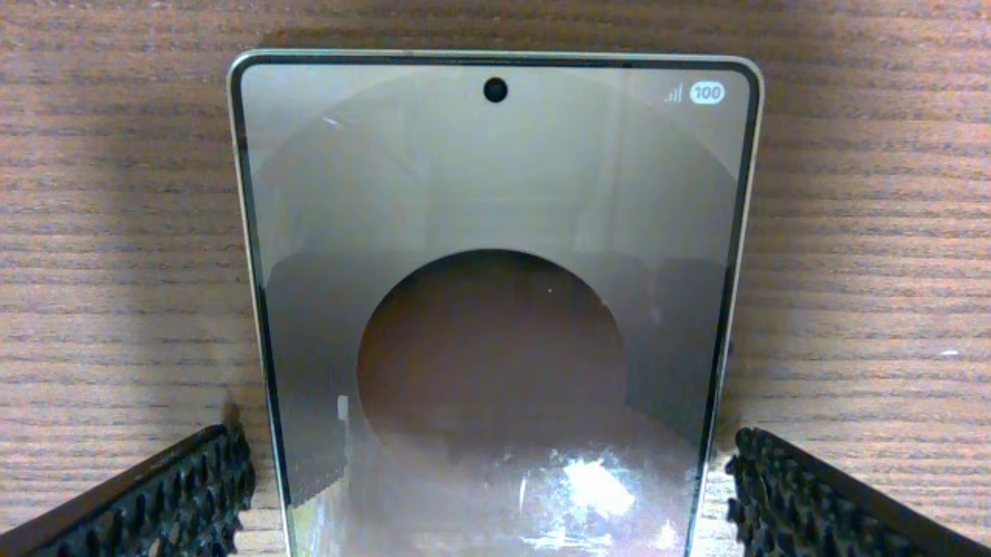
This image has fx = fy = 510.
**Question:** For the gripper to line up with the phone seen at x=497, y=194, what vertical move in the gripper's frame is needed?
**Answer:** up 5.0cm

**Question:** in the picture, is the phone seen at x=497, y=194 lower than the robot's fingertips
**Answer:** no

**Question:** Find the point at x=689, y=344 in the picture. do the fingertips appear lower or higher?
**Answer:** lower

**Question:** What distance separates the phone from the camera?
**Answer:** roughly 7.7cm

